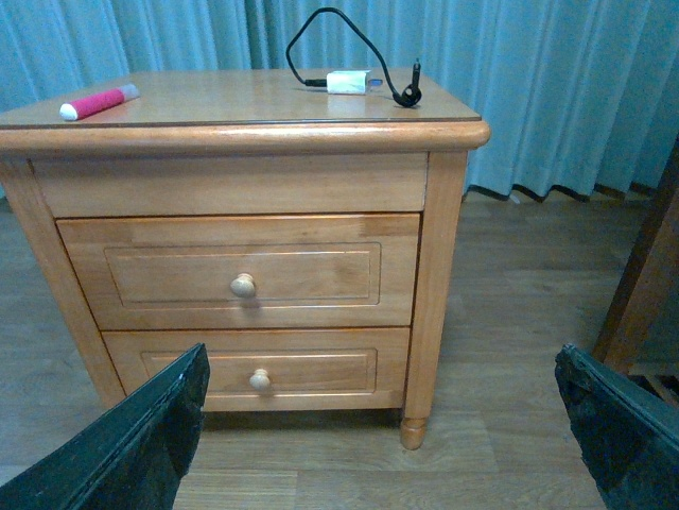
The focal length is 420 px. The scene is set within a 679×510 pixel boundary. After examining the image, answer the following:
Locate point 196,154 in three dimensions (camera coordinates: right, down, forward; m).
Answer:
(-0.135, -0.100, 0.397)

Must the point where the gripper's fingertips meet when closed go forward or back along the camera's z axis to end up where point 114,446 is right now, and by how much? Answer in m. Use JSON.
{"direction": "back", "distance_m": 0.034}

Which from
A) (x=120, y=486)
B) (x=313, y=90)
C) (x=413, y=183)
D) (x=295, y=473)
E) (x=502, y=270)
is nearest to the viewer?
(x=120, y=486)

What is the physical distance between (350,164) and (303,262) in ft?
0.434

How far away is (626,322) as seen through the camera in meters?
0.637

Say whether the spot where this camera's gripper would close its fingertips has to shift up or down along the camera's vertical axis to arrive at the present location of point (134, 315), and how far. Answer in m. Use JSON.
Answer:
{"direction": "down", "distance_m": 0.044}

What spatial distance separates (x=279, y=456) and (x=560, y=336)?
0.616 meters

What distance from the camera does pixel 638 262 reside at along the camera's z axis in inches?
23.29

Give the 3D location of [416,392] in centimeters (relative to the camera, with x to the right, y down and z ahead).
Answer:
(10.7, 18.5, 59.1)

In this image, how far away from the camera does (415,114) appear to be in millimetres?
415

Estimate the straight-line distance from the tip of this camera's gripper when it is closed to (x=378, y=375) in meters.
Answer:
0.508

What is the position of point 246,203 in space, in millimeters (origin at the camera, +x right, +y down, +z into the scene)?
(-95, -58, 431)

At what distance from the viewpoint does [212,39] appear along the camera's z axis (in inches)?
44.11

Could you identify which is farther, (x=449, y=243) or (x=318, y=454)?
(x=318, y=454)

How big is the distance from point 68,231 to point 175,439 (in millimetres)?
449

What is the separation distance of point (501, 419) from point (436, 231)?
16.82 inches

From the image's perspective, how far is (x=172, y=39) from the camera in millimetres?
1136

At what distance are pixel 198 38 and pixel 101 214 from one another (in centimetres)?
88.3

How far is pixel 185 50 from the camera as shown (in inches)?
45.18

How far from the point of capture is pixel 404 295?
50.7 cm

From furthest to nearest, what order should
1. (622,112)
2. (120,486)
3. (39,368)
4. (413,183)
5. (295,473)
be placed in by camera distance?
(622,112) > (39,368) > (295,473) > (413,183) > (120,486)

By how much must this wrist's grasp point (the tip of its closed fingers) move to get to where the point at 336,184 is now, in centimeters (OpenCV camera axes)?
(-1.1, -9.7, 31.6)

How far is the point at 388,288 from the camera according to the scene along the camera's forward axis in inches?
19.72

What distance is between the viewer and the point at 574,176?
1503mm

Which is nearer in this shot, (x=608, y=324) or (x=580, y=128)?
(x=608, y=324)

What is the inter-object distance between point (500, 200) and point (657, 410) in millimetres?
1521

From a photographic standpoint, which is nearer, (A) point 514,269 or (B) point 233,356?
(B) point 233,356
